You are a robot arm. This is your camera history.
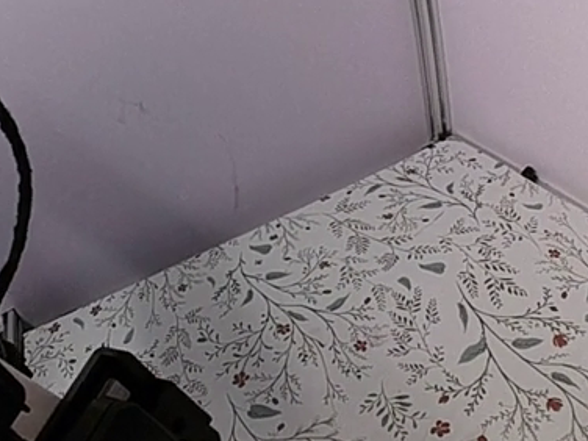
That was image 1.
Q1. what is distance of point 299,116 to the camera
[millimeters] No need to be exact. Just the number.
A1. 756

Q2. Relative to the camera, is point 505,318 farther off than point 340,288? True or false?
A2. false

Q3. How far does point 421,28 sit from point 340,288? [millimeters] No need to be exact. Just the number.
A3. 425

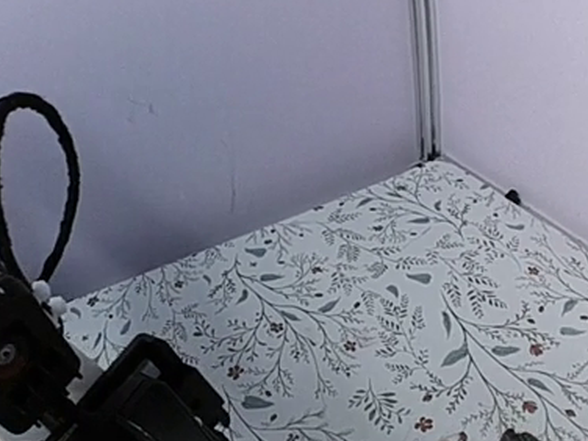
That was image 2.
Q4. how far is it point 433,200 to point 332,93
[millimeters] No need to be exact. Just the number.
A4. 222

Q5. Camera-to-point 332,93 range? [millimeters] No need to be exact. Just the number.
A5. 792

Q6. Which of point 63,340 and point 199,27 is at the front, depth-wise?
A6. point 63,340

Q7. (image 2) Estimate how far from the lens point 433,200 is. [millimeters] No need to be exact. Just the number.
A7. 765

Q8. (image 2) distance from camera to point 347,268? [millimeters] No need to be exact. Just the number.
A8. 672

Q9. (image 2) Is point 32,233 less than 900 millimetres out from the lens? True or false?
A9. true

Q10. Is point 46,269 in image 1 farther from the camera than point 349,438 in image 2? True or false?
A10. true

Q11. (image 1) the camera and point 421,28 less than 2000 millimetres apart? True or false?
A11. true

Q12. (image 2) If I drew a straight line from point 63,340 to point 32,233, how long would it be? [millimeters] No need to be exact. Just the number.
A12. 605

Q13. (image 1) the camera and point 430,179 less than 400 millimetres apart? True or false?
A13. false

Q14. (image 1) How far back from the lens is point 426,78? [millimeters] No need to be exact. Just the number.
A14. 812

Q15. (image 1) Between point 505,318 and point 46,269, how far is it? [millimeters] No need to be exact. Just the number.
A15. 593

